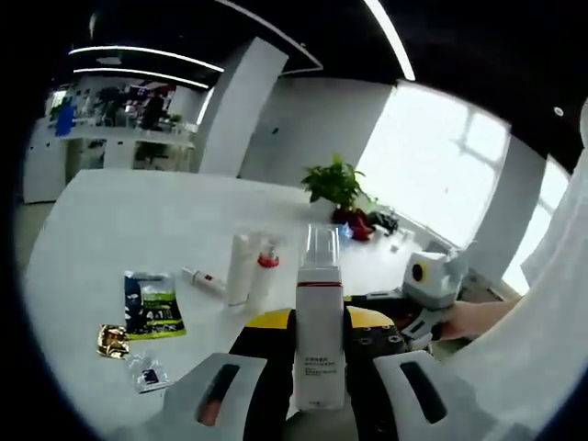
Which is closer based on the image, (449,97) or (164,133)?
(449,97)

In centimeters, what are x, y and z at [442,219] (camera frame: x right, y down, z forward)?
(146.8, -8.2, 185.9)

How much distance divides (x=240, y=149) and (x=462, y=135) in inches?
120.91

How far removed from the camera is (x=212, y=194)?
827 millimetres

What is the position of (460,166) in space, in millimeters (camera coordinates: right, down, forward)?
(1678, -677, 1664)

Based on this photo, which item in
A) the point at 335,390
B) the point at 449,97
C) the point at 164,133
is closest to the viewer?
the point at 335,390

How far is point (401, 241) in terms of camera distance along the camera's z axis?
1.479m

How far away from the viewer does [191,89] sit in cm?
354.1

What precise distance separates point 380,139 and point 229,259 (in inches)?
92.70

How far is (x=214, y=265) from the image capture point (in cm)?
42.9

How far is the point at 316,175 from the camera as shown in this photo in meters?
1.074

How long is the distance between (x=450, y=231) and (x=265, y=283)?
2.207m

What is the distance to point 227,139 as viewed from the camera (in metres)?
2.407

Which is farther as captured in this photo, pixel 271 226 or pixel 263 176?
pixel 263 176

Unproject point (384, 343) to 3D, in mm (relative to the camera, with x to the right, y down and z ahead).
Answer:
(30, 48, 66)

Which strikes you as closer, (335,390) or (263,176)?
(335,390)

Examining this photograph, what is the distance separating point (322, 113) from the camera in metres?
2.589

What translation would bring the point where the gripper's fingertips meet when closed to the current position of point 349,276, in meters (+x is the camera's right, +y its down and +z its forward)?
(0.131, 0.124, 0.538)

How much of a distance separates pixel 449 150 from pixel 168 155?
421.6cm

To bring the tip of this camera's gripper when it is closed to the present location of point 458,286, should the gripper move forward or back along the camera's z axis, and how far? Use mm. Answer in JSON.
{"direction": "forward", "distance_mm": 68}

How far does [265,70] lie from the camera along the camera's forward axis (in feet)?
6.818

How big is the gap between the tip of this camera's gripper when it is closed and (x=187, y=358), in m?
0.258

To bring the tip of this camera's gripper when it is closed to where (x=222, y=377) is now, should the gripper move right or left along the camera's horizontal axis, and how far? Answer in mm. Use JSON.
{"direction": "left", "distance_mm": 29}

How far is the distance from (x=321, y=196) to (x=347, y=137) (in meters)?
1.812

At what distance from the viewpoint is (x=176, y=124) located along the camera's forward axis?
11.050ft

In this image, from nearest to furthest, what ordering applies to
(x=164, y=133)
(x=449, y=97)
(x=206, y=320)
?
(x=206, y=320), (x=449, y=97), (x=164, y=133)

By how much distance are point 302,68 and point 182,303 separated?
3720mm
